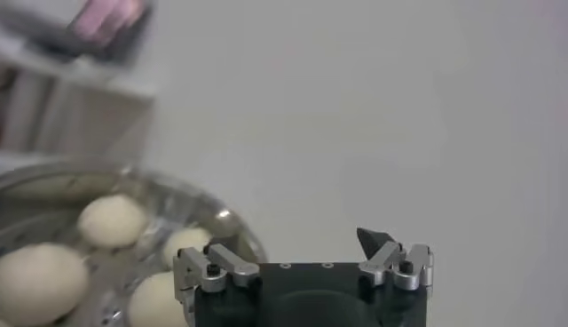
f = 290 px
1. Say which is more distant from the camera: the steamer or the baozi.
The steamer.
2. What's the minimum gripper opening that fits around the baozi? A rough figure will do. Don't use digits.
Seven centimetres.
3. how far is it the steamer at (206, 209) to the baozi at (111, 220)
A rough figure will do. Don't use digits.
Thirteen centimetres.
